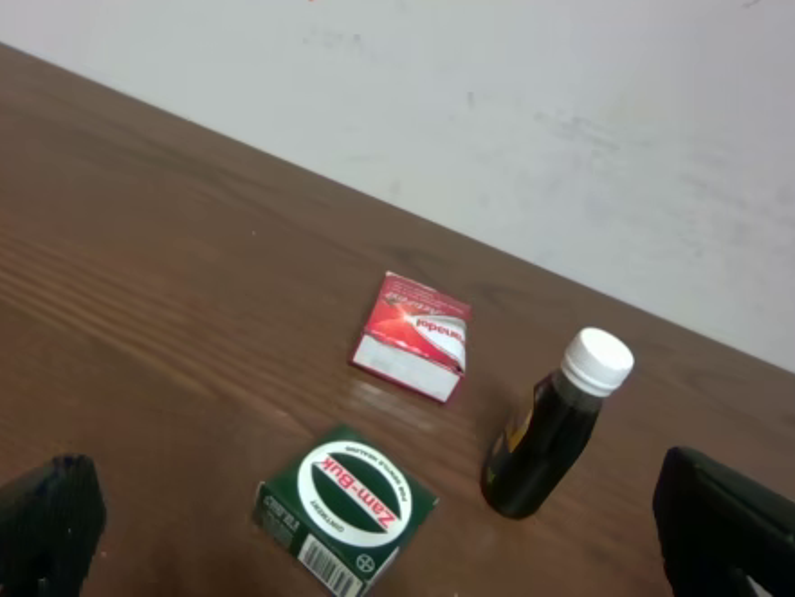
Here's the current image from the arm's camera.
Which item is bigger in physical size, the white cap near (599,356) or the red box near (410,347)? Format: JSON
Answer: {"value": "red box"}
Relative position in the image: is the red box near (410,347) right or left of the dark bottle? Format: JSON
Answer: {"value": "left"}
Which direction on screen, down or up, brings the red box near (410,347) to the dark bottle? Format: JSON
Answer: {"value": "down"}
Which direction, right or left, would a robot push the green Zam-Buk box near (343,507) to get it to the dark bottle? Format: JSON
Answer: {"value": "right"}
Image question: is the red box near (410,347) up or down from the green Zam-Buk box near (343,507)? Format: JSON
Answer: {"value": "up"}
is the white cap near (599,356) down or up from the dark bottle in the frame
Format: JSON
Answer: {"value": "up"}
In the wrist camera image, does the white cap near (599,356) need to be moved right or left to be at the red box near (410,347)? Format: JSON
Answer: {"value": "left"}
